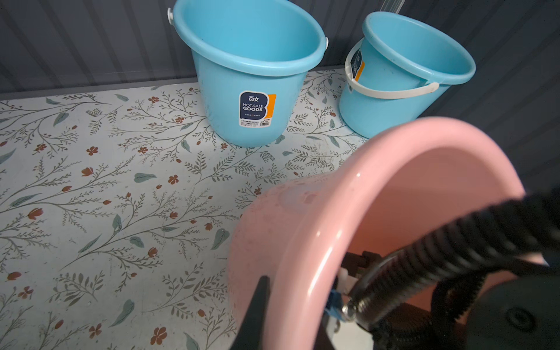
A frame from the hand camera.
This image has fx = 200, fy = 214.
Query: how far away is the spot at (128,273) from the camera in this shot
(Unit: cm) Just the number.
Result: 25.2
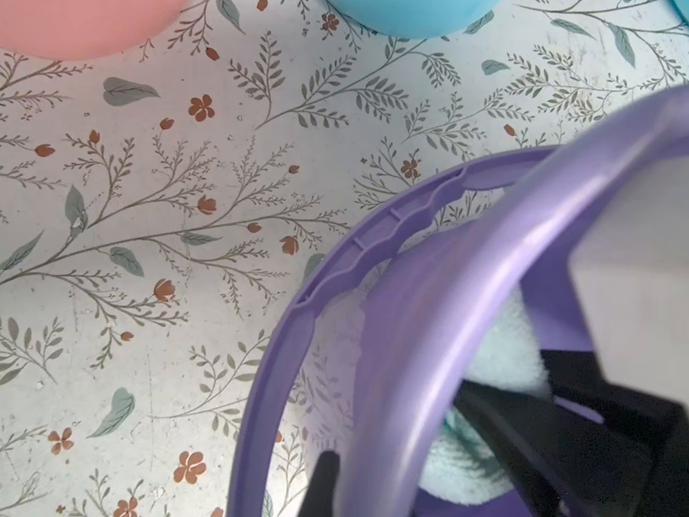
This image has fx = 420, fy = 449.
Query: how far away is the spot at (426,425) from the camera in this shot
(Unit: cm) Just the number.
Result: 5.9
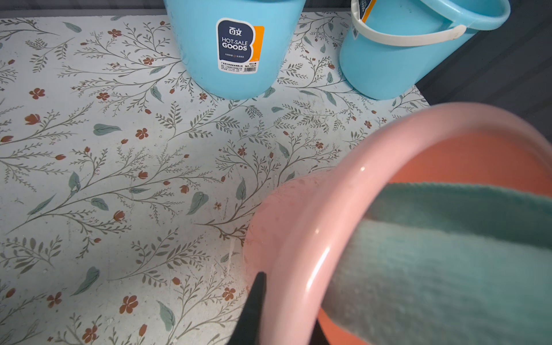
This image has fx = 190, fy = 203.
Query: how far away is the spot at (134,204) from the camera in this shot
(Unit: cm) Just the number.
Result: 24.1
